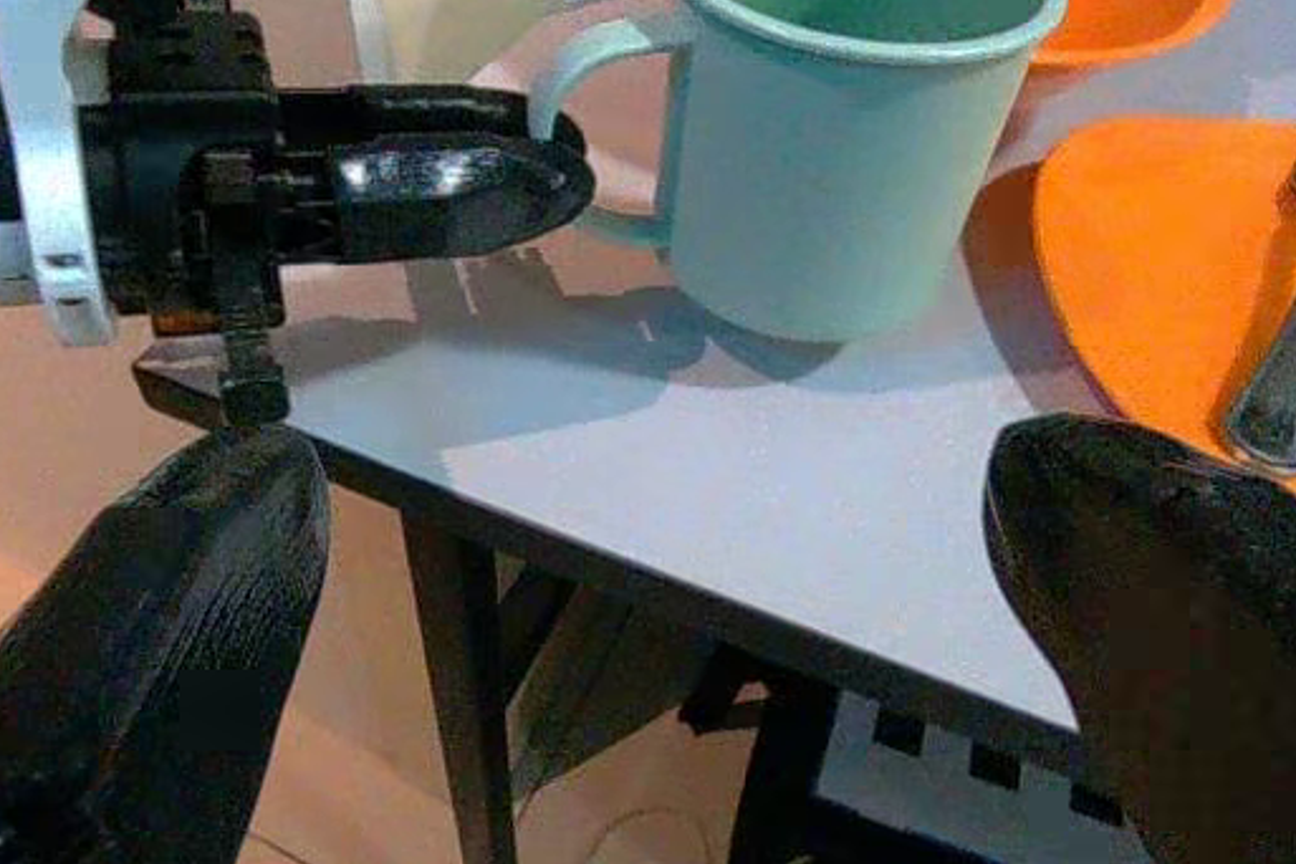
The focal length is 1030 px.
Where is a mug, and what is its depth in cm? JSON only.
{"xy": [794, 64], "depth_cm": 20.1}
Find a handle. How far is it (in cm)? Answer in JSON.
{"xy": [670, 31], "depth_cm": 21.5}
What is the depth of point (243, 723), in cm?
7.8
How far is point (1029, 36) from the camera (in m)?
0.204
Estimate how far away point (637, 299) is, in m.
0.286
